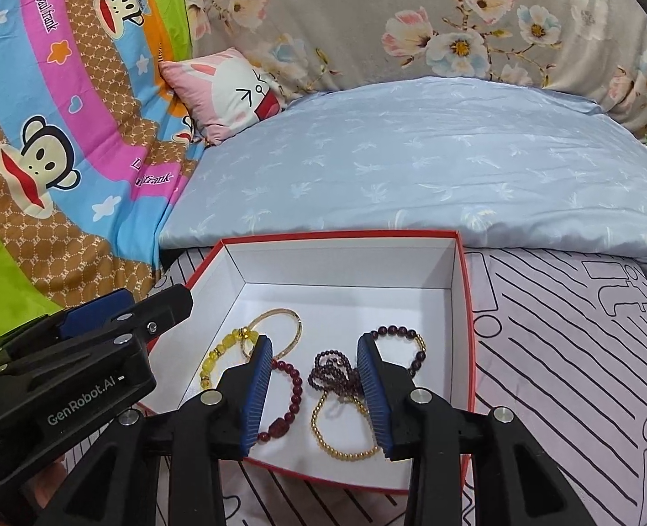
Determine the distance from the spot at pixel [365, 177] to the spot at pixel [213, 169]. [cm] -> About 36.8 centimetres
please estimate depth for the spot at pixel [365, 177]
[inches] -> About 14.5 inches
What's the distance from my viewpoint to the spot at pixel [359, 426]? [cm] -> About 17.2 centimetres
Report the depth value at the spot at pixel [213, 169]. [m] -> About 0.564 metres
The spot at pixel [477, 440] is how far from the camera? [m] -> About 0.061 metres
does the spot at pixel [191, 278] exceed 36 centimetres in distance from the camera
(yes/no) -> No
